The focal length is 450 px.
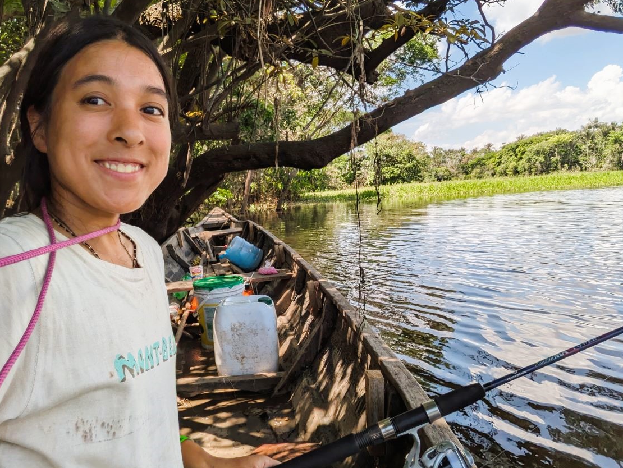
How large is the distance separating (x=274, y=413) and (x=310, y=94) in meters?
7.10

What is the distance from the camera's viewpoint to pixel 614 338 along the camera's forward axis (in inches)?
229

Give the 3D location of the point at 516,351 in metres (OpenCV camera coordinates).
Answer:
(2.60, 1.49, 5.77)

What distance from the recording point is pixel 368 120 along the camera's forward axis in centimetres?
343

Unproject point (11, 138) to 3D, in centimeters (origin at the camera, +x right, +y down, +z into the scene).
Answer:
(-218, -69, 330)

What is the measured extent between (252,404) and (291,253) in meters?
3.16

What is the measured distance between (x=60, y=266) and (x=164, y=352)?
38 centimetres

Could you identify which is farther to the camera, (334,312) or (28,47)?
(334,312)

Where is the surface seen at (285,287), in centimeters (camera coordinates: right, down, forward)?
(-37, 75, 639)

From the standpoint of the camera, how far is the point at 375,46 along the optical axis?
650 cm

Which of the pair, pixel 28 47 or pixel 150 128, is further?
pixel 28 47

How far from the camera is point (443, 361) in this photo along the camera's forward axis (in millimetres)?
5681

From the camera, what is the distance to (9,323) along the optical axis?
0.73 meters

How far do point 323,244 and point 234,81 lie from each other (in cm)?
1154

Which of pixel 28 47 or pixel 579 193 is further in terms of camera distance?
pixel 579 193

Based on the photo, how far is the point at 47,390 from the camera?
793mm

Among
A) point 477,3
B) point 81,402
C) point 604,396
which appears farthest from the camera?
point 604,396

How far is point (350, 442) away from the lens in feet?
5.95

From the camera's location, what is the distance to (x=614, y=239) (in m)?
12.0

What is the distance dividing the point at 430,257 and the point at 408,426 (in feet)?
34.2

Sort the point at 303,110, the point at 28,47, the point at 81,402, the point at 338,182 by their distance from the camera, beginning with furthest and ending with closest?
the point at 338,182
the point at 303,110
the point at 28,47
the point at 81,402

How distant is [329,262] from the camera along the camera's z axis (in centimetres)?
1238

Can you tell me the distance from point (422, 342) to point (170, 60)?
4749 millimetres
